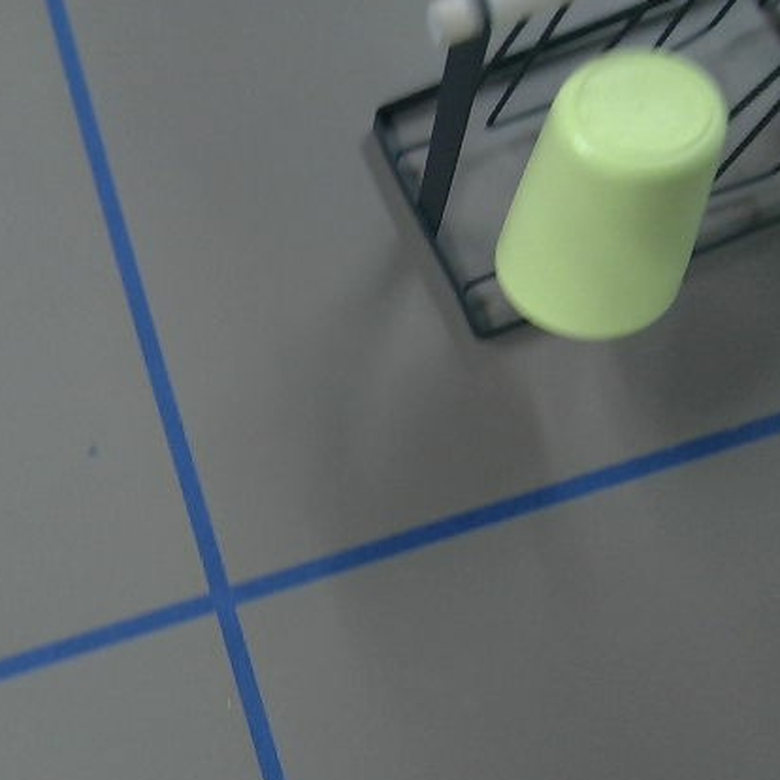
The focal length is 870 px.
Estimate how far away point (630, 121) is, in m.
0.291
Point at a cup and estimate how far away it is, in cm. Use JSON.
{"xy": [598, 240], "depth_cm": 31.2}
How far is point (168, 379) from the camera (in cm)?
46.1
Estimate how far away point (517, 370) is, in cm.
45.1
